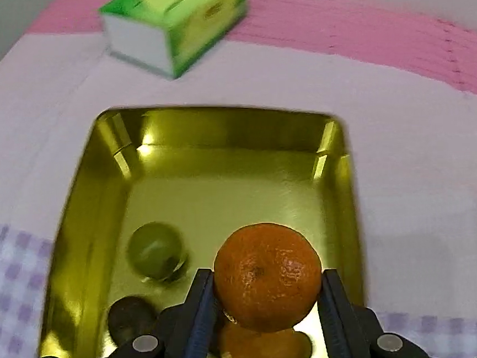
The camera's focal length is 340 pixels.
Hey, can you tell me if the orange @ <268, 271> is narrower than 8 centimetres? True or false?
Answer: true
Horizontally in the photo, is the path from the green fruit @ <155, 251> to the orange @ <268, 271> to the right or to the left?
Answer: right
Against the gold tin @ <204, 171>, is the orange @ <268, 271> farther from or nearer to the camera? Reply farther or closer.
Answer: closer
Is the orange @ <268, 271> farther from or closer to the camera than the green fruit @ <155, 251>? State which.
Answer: closer
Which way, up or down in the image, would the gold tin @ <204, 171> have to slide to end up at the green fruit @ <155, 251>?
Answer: down
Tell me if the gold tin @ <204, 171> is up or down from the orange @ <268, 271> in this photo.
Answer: up
